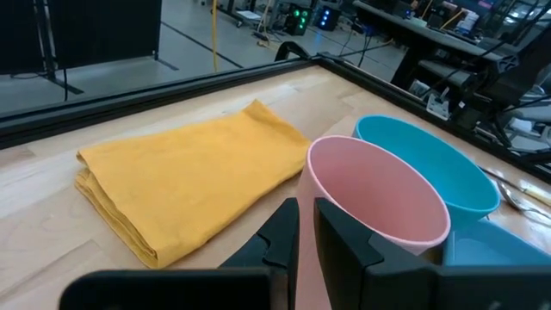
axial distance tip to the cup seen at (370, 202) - 0.069 m
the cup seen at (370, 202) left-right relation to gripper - right
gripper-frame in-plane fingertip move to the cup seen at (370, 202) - right: 0.052 m, then down: 0.037 m
